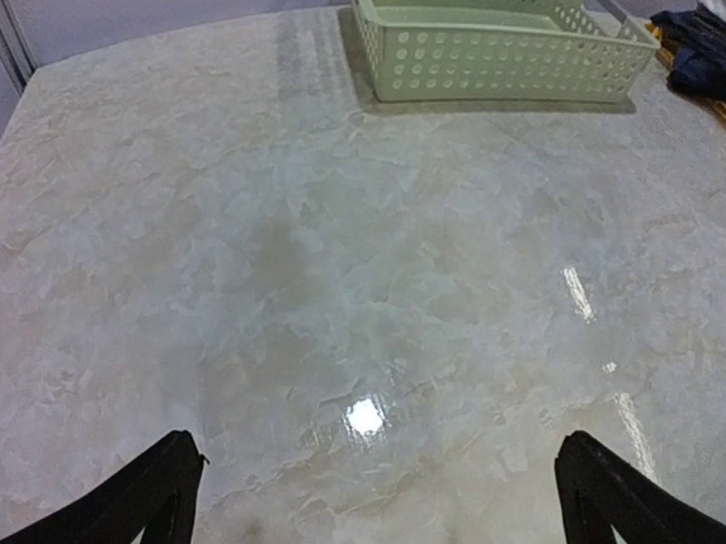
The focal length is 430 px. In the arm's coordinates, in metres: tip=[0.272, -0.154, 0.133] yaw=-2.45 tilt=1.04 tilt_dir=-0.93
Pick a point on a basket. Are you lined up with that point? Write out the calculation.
Basket: pixel (545, 41)
Where the gripper would land if it went straight down: (357, 484)
Error right in the image ≈ 0.144 m
Error up in the image ≈ 0.308 m
Image right, in the arm's axes = (cos(yaw), sin(yaw)) = (cos(-2.45), sin(-2.45)) = (-0.770, -0.638)
Image up, in the arm's axes = (-sin(yaw), cos(yaw)) = (0.638, -0.770)
Move = error right × image right + error up × image up = 0.144 × (-0.770, -0.638) + 0.308 × (0.638, -0.770) = (0.086, -0.329) m
Target = tip + move = (0.272, -0.154) + (0.086, -0.329) = (0.358, -0.483) m
Length of the move = √(0.086² + (-0.329)²) = 0.340 m
Lined up (within 0.02 m)? 0.340 ≥ 0.02, so no
